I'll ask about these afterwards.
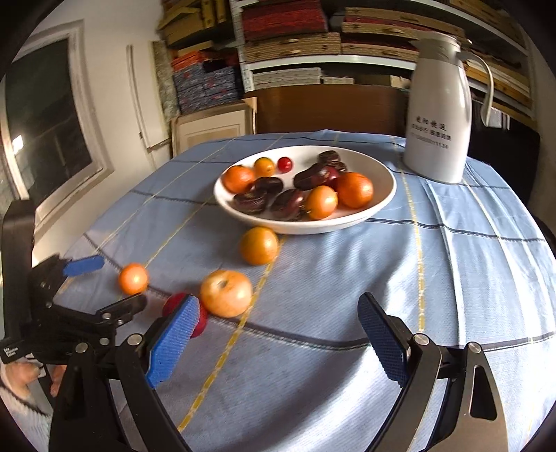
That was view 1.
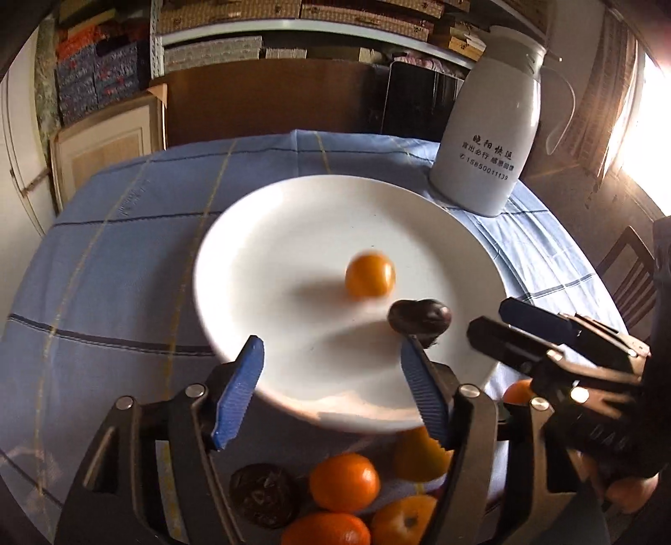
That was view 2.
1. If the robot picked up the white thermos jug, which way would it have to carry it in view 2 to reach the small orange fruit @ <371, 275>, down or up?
down
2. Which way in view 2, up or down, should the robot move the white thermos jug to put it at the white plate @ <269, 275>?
down
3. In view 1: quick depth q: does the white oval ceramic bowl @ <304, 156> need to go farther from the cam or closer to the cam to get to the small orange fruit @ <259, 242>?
closer
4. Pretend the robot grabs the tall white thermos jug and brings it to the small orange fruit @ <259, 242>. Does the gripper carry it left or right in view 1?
left
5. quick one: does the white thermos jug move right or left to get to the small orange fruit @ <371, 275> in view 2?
left
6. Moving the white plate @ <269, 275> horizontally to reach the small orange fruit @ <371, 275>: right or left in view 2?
right
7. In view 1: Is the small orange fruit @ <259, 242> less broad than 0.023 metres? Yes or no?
No.
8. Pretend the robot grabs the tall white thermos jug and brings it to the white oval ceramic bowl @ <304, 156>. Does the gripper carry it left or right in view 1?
left
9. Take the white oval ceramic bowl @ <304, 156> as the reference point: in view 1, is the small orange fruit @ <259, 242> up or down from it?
down
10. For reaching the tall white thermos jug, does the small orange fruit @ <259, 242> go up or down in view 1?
up
